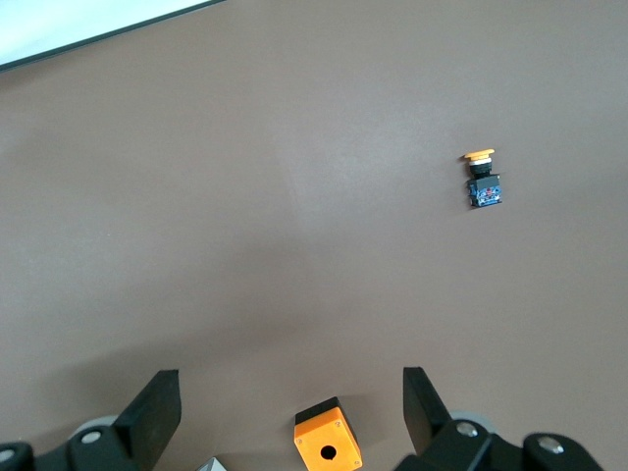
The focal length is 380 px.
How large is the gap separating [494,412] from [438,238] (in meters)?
0.290

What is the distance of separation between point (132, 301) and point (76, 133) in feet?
0.841

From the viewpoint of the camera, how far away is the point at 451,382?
583mm

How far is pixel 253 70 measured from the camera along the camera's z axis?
0.536 m

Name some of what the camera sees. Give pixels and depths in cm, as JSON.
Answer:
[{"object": "orange-capped button", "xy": [482, 176], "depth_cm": 53.4}]

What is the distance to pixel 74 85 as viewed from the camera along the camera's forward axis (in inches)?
21.04

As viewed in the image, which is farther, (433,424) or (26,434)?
(26,434)

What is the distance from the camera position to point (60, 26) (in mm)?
519

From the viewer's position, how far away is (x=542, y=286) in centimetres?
57.1

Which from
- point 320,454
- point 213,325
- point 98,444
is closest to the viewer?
point 98,444

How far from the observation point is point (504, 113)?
0.547m

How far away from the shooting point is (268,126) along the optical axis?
54.4 centimetres

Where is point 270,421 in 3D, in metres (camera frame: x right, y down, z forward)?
(-0.071, 0.285, 0.584)

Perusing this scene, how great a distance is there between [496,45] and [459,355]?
0.459 meters

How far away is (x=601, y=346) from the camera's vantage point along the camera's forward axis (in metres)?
0.581

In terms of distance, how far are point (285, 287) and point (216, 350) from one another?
143 millimetres

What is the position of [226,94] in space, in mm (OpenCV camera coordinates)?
(-128, -203, 538)
